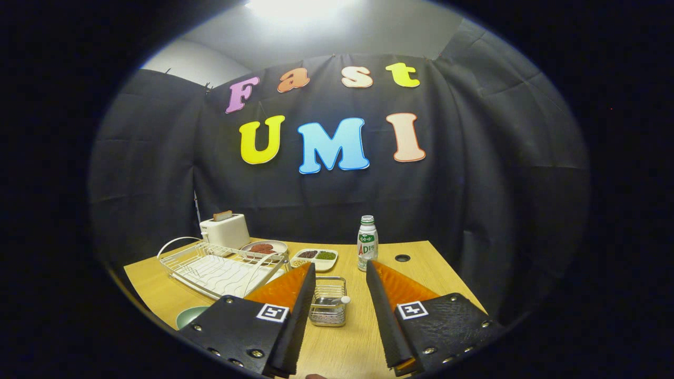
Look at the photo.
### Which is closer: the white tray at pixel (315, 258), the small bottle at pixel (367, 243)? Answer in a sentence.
That's the small bottle.

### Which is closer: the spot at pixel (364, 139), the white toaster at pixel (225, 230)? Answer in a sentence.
That's the white toaster at pixel (225, 230).

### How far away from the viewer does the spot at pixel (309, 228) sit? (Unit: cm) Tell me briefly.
Estimated at 86.9 cm.

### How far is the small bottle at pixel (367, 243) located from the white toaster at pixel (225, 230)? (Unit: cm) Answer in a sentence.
The distance is about 53.9 cm.

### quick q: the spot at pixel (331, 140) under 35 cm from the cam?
no

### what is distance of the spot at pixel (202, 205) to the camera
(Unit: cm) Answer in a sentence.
It's 91.9 cm away.

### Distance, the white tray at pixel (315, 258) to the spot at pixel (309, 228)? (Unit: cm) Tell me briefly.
About 31.8 cm.

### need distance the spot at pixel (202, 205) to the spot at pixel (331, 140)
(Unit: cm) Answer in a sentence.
I'd say 100.7 cm.

